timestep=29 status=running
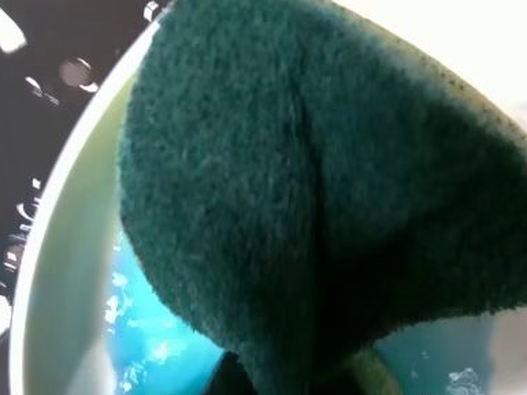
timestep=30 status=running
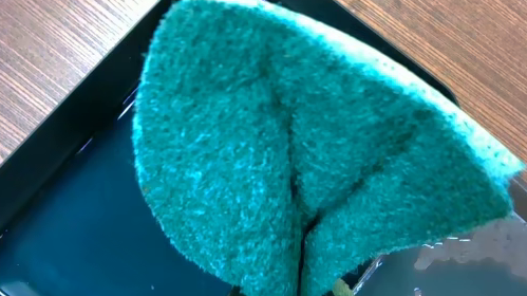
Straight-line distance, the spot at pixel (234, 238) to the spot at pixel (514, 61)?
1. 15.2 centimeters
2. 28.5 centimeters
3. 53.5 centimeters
2
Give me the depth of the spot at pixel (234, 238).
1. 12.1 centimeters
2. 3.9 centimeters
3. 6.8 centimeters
3
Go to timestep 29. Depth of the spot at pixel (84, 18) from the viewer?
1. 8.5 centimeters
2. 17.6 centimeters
1
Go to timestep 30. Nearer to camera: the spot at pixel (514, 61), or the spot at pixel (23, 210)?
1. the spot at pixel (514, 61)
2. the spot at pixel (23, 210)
2
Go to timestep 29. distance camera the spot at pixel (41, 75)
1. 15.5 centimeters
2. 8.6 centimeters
2
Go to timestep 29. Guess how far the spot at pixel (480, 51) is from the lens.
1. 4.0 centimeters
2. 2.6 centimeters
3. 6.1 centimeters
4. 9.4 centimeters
4
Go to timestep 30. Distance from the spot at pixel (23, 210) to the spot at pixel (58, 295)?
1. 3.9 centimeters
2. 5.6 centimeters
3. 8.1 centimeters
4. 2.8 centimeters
2
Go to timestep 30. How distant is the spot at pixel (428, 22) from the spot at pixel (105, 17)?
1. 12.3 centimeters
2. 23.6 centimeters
2
